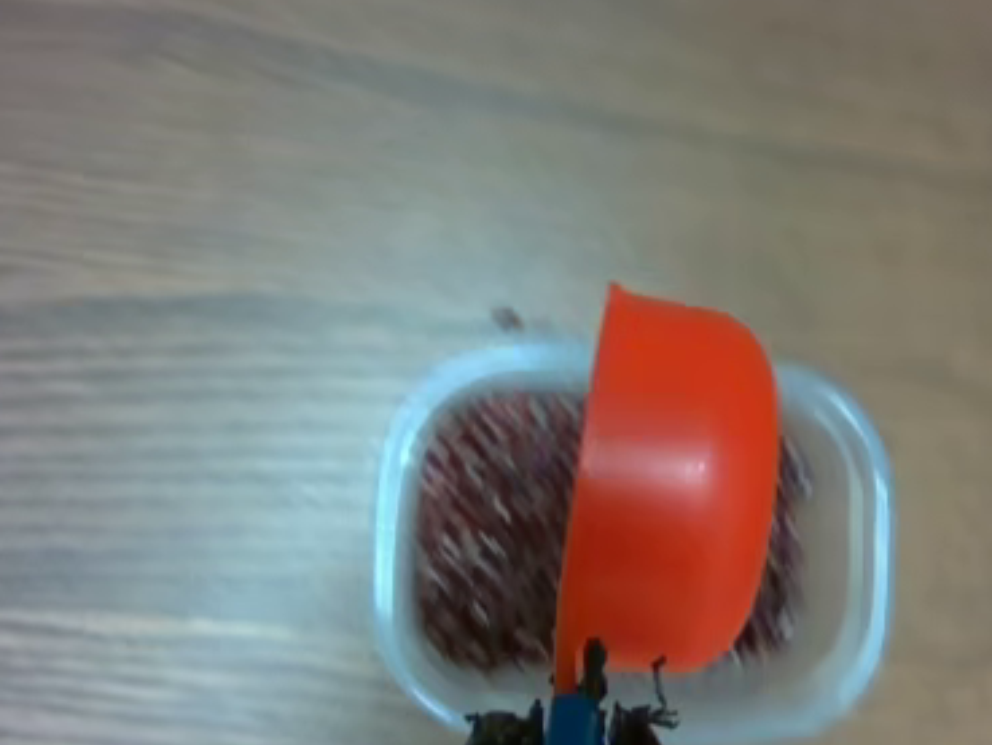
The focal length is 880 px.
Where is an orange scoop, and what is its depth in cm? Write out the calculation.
Position in the image: (681, 431)
Endpoints: (649, 664), (701, 311)
Apparent size = sqrt((701 - 649)**2 + (664 - 311)**2) = 357 px
Physical size ~ 5.4 cm
Depth = focal length * physical size / apparent size = 880 * 5.4 / 357 = 13.3 cm
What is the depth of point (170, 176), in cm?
31.5
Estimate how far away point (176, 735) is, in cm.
30.4
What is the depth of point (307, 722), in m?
0.312
